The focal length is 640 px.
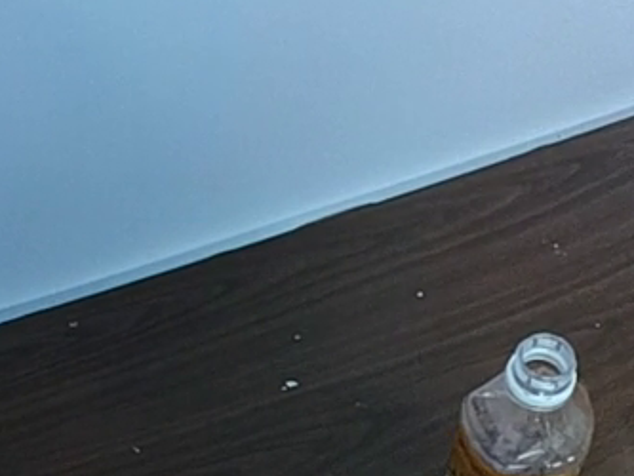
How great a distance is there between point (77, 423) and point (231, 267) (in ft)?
0.67

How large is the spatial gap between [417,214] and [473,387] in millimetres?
213

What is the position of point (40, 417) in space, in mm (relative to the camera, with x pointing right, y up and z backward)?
(-220, -148, -470)

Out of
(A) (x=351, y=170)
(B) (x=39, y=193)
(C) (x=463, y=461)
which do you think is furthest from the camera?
(A) (x=351, y=170)

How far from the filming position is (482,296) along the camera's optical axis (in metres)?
0.54

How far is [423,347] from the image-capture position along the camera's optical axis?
1.641 feet

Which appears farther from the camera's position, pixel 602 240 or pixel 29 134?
pixel 602 240

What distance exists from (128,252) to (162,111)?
14.9 cm

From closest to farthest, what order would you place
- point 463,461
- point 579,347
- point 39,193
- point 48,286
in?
point 463,461, point 579,347, point 39,193, point 48,286

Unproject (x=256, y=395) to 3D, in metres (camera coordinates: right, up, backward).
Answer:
(-0.045, -0.120, -0.480)

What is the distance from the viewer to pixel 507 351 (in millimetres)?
488

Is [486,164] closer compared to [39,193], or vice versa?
[39,193]

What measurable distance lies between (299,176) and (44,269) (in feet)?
0.87

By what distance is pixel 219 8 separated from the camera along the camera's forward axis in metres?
0.50

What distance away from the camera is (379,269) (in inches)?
22.57

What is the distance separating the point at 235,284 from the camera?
22.69 inches

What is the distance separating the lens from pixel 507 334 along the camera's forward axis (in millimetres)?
502

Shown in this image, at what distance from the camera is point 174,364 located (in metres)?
0.51

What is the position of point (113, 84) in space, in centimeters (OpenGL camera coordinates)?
(-16.9, 12.8, -50.6)

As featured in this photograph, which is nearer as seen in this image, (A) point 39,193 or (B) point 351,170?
(A) point 39,193

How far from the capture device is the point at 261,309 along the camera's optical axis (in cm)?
55.0

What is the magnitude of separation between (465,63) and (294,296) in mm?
295

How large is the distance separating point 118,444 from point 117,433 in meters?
0.01
